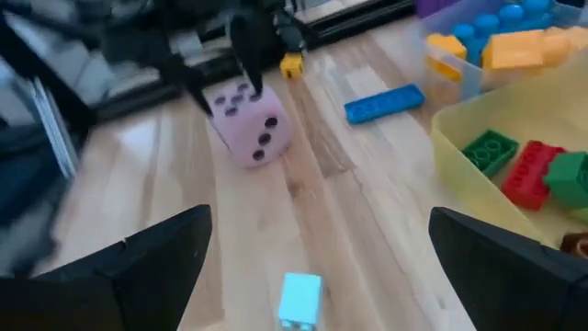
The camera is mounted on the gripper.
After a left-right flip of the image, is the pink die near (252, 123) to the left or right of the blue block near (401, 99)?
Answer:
Right.
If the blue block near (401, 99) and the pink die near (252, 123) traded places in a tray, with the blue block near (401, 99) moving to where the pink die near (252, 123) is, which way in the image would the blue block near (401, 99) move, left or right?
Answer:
Left.
